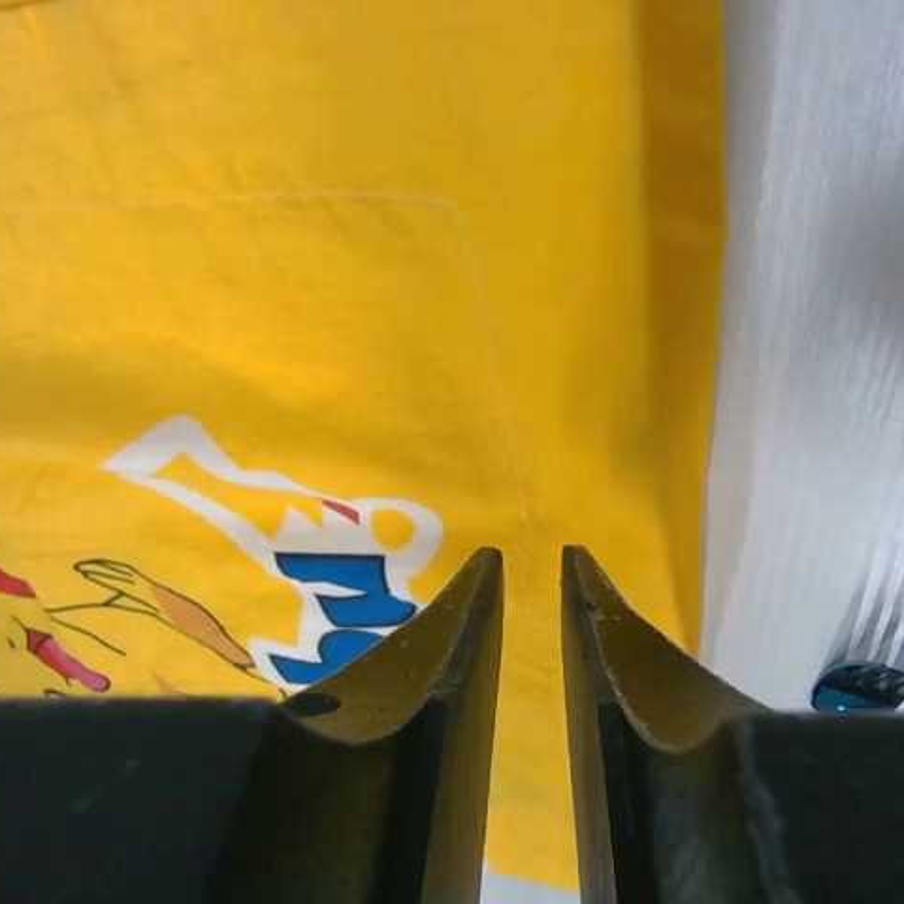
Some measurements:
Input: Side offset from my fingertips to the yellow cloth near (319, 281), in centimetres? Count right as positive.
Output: -5.0
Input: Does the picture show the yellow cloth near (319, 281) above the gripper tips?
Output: yes
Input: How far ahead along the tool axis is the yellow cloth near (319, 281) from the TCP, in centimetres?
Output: 6.4
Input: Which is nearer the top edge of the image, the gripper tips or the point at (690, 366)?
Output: the point at (690, 366)
